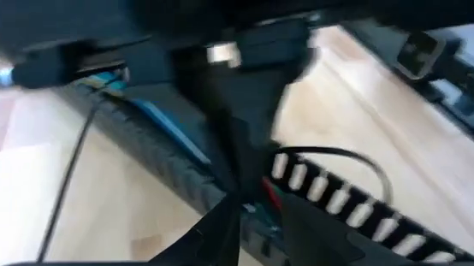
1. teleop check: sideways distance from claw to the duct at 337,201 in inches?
right 1.7
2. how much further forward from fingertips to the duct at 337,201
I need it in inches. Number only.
1.4
